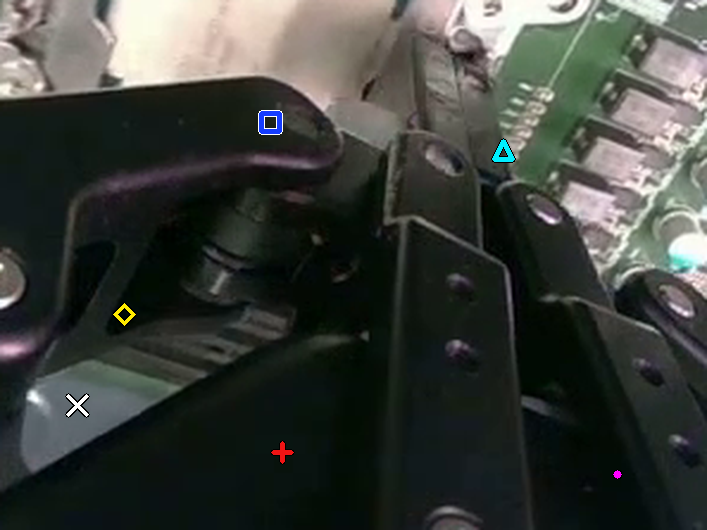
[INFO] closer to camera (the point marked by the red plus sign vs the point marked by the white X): point marked by the red plus sign
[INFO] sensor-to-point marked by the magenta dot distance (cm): 8.5
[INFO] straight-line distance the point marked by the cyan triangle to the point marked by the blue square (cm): 4.6
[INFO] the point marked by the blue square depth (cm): 10.8
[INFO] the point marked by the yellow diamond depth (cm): 10.3
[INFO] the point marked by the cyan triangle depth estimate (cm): 14.1
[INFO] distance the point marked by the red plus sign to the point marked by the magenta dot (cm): 3.0
